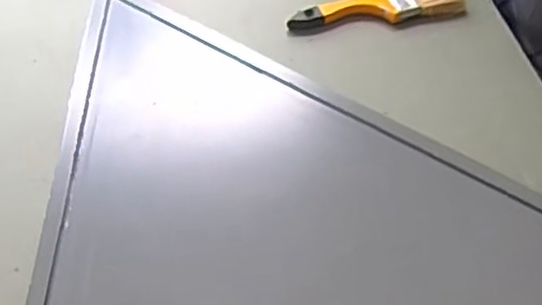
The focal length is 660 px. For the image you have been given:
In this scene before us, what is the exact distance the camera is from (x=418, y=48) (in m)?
0.92

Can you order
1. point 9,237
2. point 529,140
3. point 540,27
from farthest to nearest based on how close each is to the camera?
point 540,27 → point 529,140 → point 9,237

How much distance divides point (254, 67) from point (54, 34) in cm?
28.1

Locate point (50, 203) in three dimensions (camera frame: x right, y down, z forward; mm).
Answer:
(-251, 58, 722)

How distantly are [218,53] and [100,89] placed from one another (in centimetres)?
16.1

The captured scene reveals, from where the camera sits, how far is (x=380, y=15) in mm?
937

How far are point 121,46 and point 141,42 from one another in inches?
1.10

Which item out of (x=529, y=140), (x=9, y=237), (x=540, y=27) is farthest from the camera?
(x=540, y=27)

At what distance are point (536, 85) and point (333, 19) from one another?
27.5cm

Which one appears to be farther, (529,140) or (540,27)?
(540,27)

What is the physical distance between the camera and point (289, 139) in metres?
0.79

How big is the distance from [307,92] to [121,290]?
339 millimetres

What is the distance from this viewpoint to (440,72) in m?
0.90

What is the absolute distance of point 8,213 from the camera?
71.0 centimetres

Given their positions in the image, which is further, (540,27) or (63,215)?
(540,27)

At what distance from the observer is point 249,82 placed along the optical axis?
0.84 metres

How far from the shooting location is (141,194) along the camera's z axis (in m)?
0.74

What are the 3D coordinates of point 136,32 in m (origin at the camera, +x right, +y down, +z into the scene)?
(-0.184, -0.162, 0.888)

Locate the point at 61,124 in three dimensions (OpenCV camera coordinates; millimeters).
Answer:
(-259, -34, 793)

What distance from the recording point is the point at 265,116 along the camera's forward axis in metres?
0.81

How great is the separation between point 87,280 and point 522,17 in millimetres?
687

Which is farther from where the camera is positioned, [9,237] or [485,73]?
[485,73]

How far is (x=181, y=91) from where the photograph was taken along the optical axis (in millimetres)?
830
